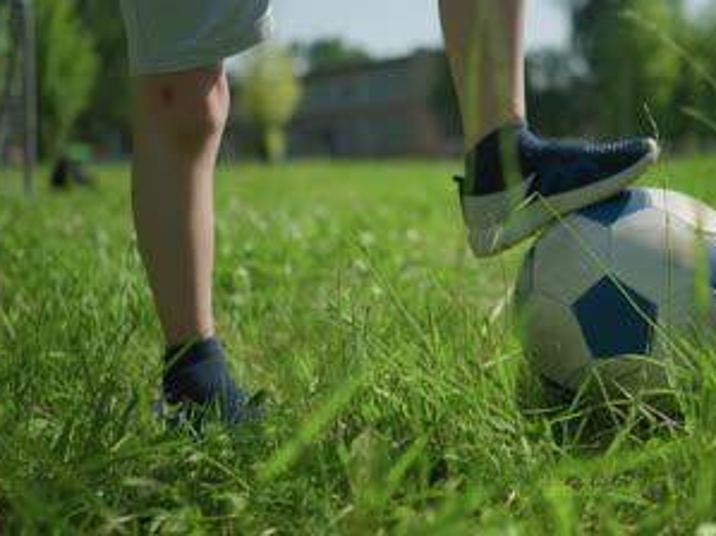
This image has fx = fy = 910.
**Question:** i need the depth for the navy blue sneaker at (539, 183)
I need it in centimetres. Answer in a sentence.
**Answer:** The navy blue sneaker at (539, 183) lies at roughly 81.8cm from the camera.

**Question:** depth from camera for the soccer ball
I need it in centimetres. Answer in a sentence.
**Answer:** Along the camera's viewing axis, the soccer ball is 78.3cm out.

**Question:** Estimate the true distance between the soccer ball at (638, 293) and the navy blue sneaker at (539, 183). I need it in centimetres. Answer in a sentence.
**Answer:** The 3D distance between the soccer ball at (638, 293) and the navy blue sneaker at (539, 183) comes to 13.0cm.

